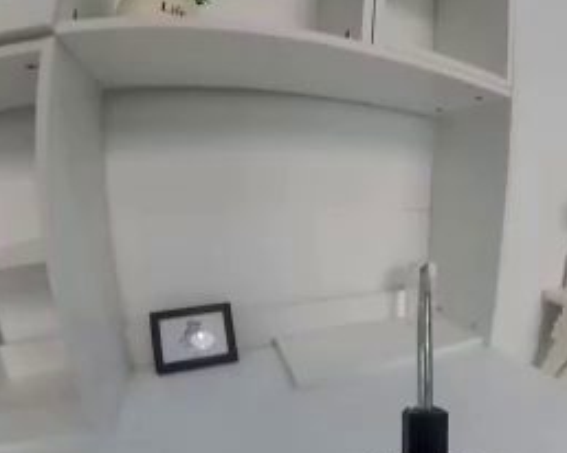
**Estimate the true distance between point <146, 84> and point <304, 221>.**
A straight line from point <146, 84> to point <304, 221> would be 0.389 metres long.

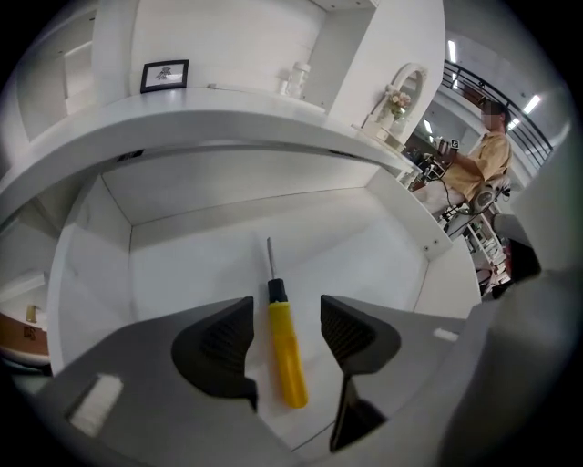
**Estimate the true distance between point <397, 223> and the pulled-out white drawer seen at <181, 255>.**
A straight line from point <397, 223> to the pulled-out white drawer seen at <181, 255> would be 0.456 metres long.

